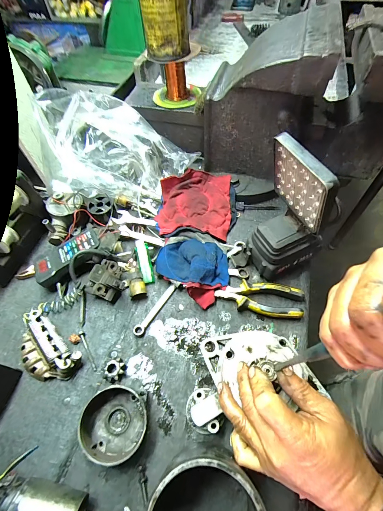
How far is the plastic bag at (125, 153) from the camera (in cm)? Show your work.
Opposite edges: (39, 131), (199, 155)
Physical size across the view ≈ 32.5 cm
Size in pixels = √((199 - 39)² + (155 - 131)²) = 162 px
Focal length ≈ 250 px
Depth = focal length · physical size / size in pixels = 250 · 32.5 / 162 = 50.2 cm
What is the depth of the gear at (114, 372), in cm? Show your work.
Opposite edges: (114, 358), (114, 383)
Physical size across the view ≈ 3.6 cm
Size in pixels = 383 - 358 = 25 px
Depth = focal length · physical size / size in pixels = 250 · 3.6 / 25 = 36.0 cm
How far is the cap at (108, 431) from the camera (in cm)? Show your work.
Opposite edges: (112, 385), (112, 466)
Physical size across the view ≈ 10.4 cm
Size in pixels = 466 - 385 = 81 px
Depth = focal length · physical size / size in pixels = 250 · 10.4 / 81 = 32.1 cm
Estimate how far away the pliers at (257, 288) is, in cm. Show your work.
Opposite edges: (214, 294), (302, 309)
Physical size across the view ≈ 15.0 cm
Size in pixels = √((302 - 214)² + (309 - 294)²) = 89 px
Depth = focal length · physical size / size in pixels = 250 · 15.0 / 89 = 42.1 cm
